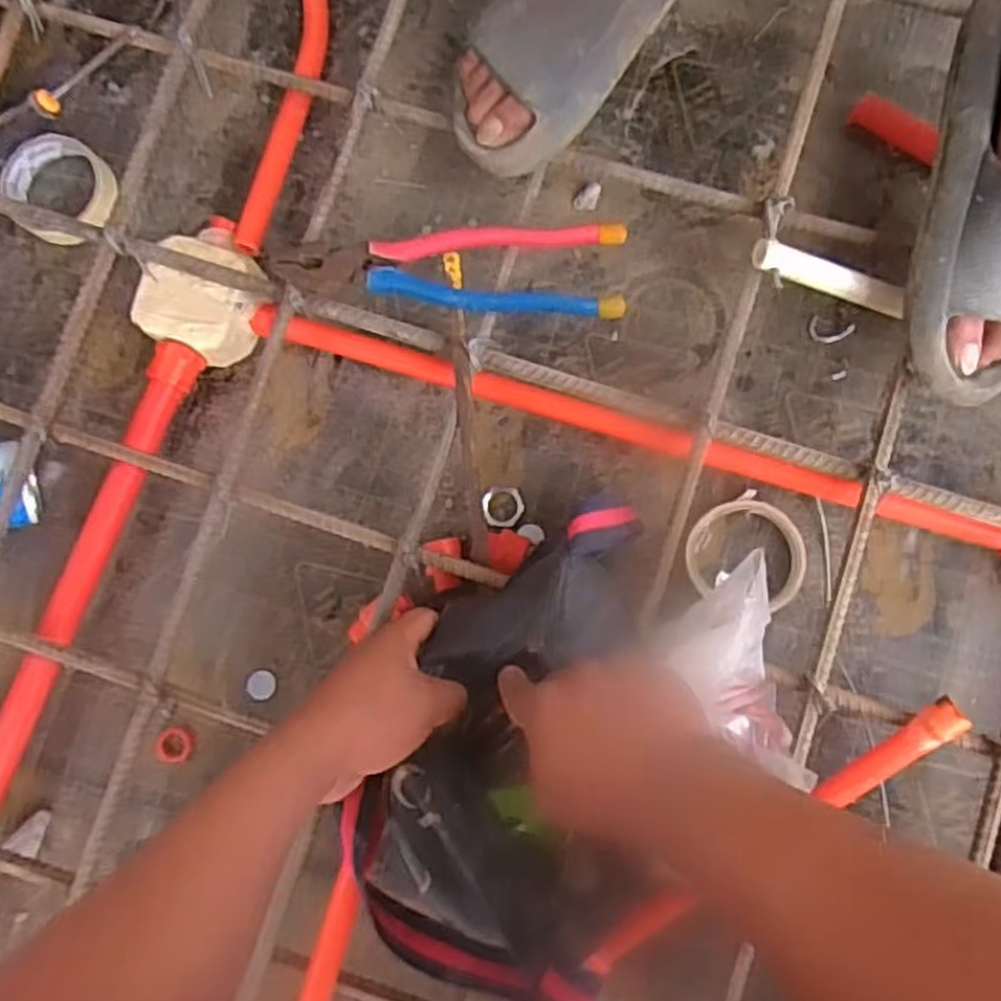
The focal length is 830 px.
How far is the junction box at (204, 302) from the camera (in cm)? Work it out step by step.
Edges: (211, 228), (211, 367)
Physical span: about 11.2 cm
Span in the image = 367 - 228 = 139 px
Depth = focal length * physical span / span in the image = 830 * 11.2 / 139 = 66.9 cm
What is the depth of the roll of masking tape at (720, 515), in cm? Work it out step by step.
Edges: (682, 557), (808, 557)
Physical span: about 9.7 cm
Span in the image = 808 - 682 = 126 px
Depth = focal length * physical span / span in the image = 830 * 9.7 / 126 = 63.9 cm
